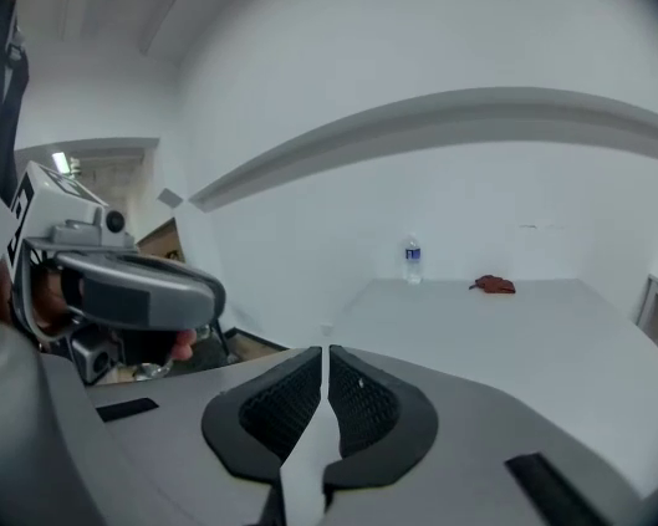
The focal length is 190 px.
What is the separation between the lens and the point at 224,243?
1351 millimetres

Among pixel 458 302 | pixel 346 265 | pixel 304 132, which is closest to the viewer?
pixel 458 302

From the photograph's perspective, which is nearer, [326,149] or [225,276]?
[326,149]

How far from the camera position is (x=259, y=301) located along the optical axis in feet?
4.561

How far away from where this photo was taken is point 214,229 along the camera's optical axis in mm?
1353

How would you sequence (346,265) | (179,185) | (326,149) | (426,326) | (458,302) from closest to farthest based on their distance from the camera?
1. (426,326)
2. (458,302)
3. (326,149)
4. (346,265)
5. (179,185)

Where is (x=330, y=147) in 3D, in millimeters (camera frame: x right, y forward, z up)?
(10, 761, 520)

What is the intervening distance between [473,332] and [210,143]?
5.153 feet

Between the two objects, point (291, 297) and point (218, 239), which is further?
point (218, 239)

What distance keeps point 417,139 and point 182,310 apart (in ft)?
2.760

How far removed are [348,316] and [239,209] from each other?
1.001m

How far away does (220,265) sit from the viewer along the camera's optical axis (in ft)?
4.864

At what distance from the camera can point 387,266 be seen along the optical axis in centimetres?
85.2

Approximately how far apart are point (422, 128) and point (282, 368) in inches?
33.44

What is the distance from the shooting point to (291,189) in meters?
0.925

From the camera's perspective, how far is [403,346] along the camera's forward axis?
1.515 ft

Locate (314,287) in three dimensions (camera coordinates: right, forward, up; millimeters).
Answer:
(-86, 1087, -146)

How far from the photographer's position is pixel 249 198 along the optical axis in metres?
1.075

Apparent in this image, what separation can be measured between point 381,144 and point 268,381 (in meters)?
0.838

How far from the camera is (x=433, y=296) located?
0.659 m

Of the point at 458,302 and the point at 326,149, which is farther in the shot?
the point at 326,149

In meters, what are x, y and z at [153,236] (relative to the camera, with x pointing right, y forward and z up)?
(-2.494, 2.046, 0.354)

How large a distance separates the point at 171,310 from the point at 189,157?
162.7 cm
